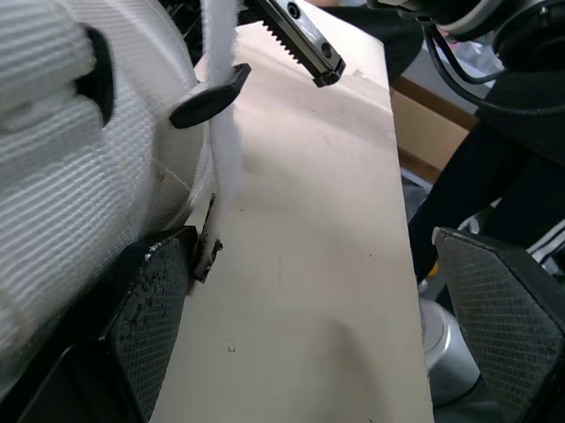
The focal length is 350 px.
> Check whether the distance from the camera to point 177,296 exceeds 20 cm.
No
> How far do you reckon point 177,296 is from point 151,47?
5.8 cm
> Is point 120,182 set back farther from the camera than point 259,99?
No
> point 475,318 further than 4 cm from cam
Yes
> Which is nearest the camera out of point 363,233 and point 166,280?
Point 166,280
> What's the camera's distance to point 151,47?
7.6 cm
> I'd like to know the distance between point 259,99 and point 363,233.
9.7 cm
